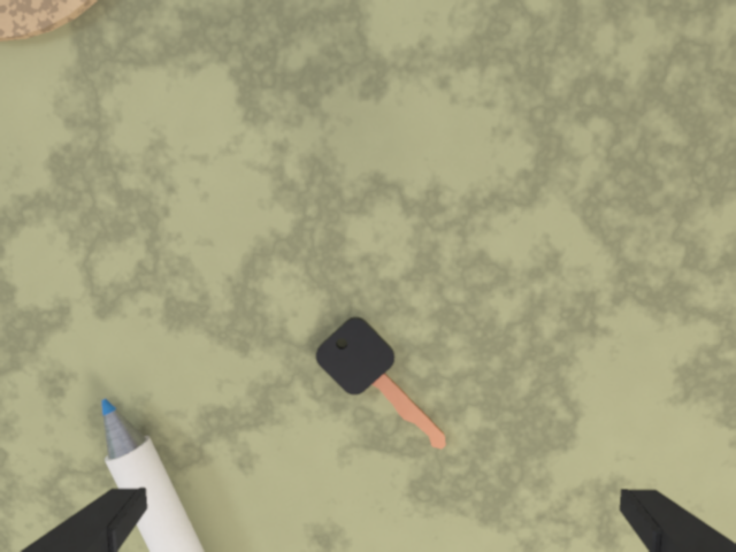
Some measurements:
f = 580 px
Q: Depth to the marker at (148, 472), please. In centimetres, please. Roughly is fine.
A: Depth: 20 centimetres.
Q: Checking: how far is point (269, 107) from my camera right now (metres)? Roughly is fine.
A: Approximately 0.19 metres.
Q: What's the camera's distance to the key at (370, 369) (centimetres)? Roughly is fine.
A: I'd estimate 20 centimetres.
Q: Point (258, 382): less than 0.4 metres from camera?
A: yes
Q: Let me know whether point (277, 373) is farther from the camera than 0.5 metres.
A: no
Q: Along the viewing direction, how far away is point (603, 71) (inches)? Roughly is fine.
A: Its depth is about 7 inches.
